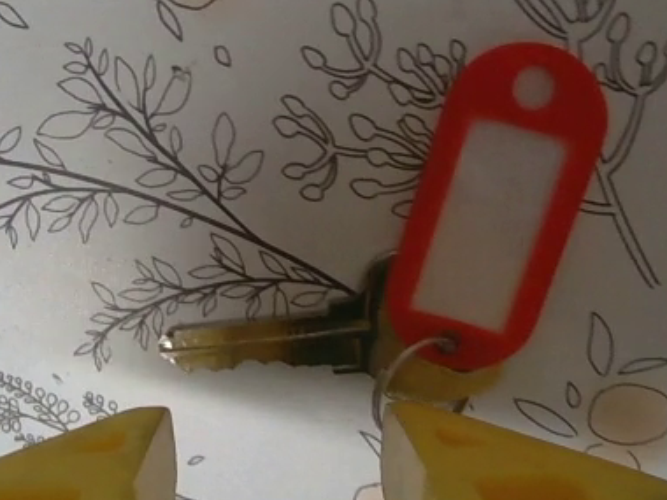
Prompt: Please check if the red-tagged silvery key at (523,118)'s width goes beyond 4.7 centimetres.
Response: no

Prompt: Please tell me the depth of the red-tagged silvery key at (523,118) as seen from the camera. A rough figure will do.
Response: 9 centimetres

